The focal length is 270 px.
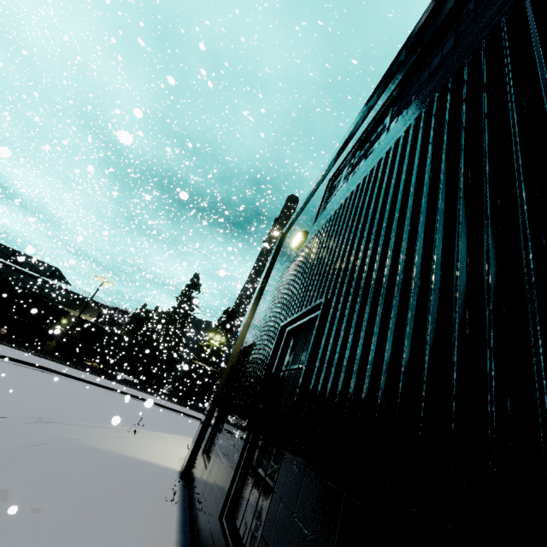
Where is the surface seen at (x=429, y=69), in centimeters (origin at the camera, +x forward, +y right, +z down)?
(378, 216, -282)

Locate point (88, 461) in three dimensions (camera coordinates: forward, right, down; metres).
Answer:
(5.39, -3.65, 3.71)

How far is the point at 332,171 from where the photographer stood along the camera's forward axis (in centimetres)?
677

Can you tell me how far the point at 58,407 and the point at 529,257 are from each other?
13349mm

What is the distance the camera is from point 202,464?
18.8ft

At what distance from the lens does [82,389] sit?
16.0 meters

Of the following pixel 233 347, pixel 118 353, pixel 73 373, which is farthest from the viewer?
pixel 118 353

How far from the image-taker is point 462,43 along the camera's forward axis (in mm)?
2730

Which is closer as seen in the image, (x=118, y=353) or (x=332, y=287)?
(x=332, y=287)

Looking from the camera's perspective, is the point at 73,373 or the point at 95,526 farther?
the point at 73,373

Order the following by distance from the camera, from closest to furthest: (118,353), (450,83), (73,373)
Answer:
(450,83), (73,373), (118,353)

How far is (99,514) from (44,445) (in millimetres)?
2579

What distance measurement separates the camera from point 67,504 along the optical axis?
12.2 feet

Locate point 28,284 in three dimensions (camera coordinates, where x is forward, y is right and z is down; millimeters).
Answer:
(36906, -33043, 1442)

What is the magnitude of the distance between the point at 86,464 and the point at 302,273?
551cm

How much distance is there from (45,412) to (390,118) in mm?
12177

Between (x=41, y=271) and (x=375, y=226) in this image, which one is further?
(x=41, y=271)

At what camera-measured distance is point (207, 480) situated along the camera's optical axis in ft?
15.3

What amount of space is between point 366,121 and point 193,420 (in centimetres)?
2511

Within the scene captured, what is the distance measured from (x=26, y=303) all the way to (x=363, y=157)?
3296 cm

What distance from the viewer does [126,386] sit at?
27.1 m

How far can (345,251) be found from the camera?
10.6 ft

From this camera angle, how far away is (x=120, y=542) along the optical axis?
3.40 m
